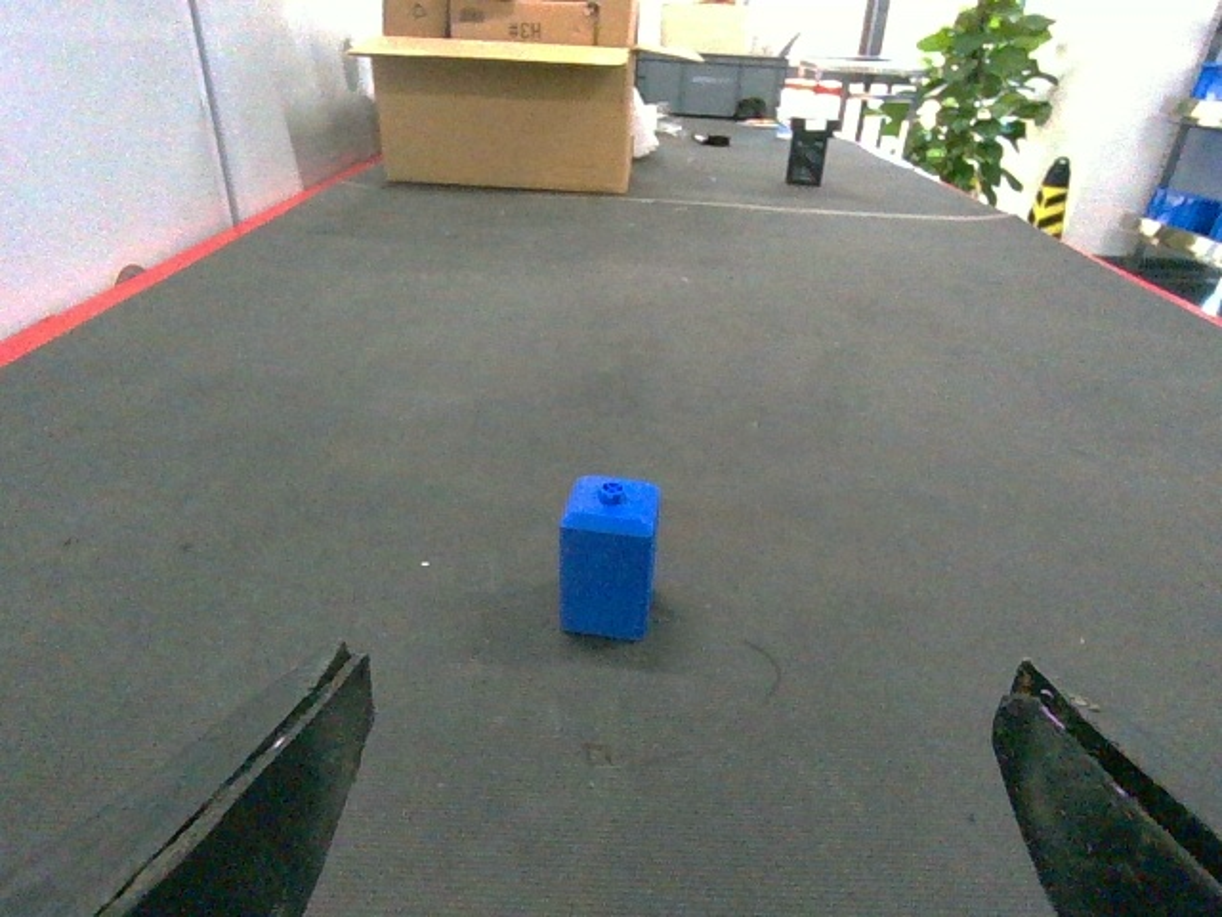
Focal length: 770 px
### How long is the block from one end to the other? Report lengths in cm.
8.4

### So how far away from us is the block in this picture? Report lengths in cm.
37.6

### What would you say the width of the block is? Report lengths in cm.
4.7

